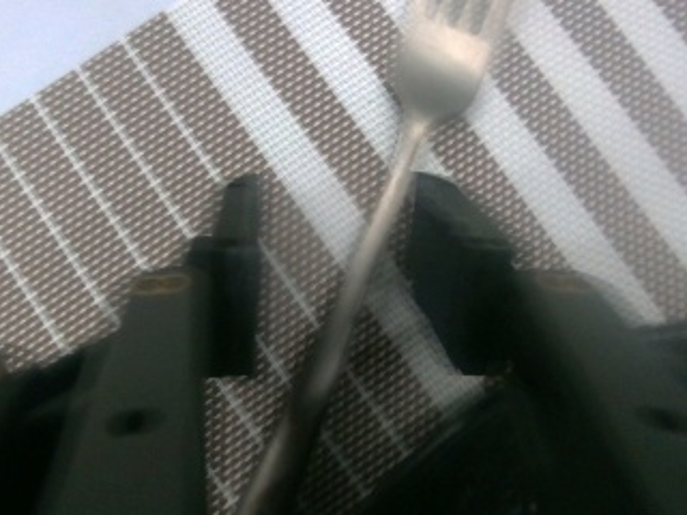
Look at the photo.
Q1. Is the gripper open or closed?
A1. The gripper is open, with a gap between its two fingers.

Q2. How far away from the viewer does the surface at (597, 400) sit?
A2. Its depth is about 2.1 inches.

Q3. What's the depth of the brown-and-white striped placemat seen at (69, 215) in this frame?
A3. Maybe 3.9 inches.

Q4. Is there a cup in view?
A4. No, there isn't.

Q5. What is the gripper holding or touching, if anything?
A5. It doesn't appear to be holding anything; a metal fork lies between its open fingers.

Q6. The surface at (415, 391) to the surface at (398, 50), how far?
A6. Just about 3.0 inches.

